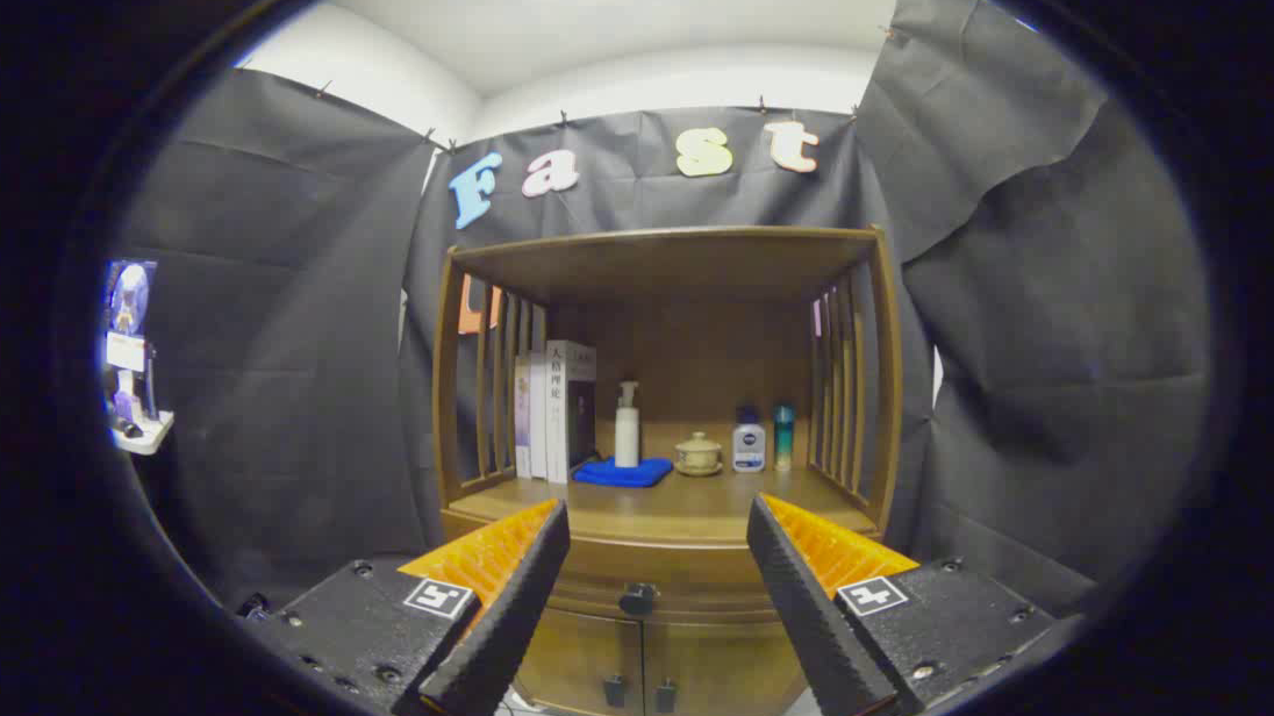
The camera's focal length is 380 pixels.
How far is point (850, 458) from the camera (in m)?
0.481
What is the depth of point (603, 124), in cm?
133.6
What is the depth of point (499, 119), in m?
1.664
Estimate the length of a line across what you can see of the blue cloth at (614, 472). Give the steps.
True size ≈ 16.0 cm
Endpoints: (575, 472), (667, 472)
Apparent size = 667 - 575 = 92 px
